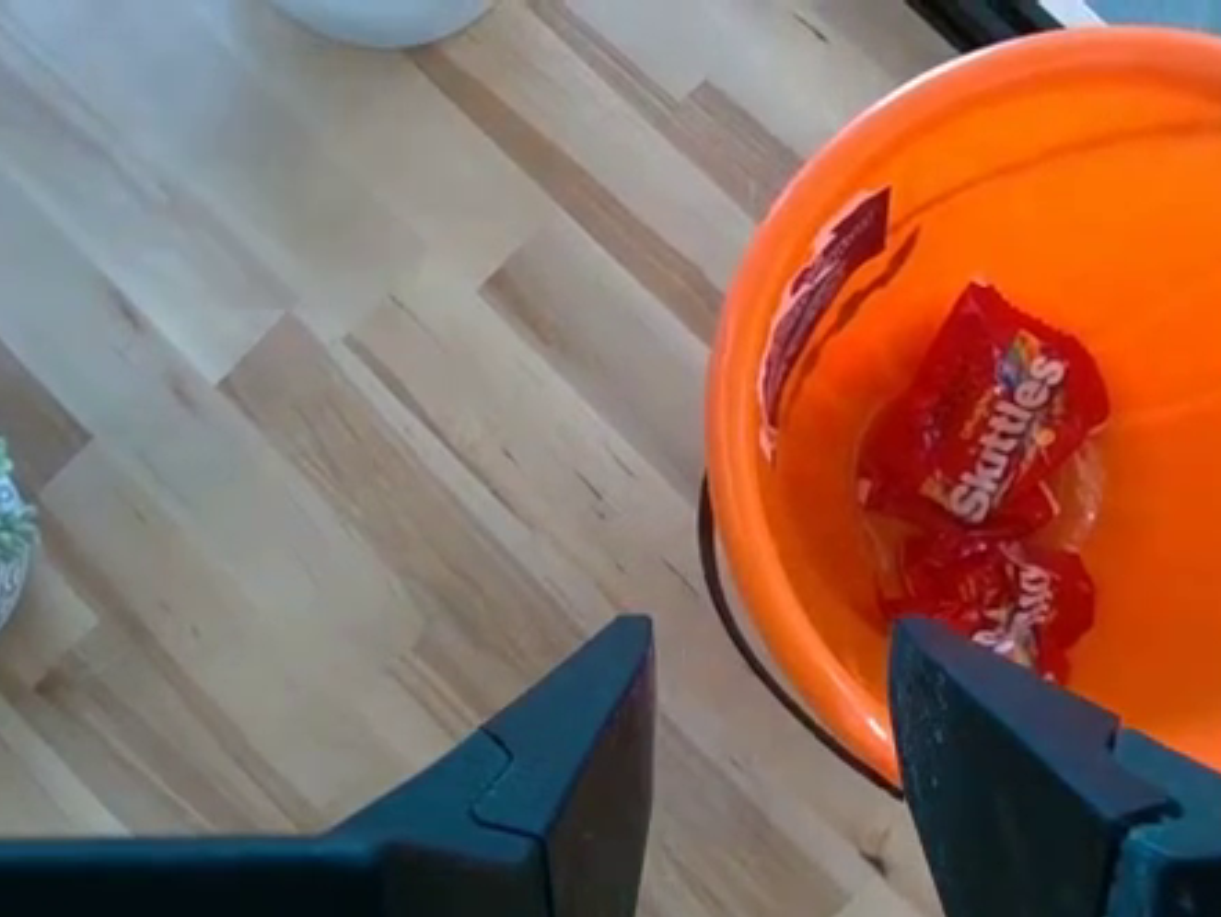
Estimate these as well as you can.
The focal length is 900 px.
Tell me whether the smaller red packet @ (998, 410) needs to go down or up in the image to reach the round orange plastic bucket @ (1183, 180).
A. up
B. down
A. up
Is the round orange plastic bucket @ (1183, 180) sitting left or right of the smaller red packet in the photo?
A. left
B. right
B. right
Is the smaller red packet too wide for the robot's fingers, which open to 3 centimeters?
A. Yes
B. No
A. Yes
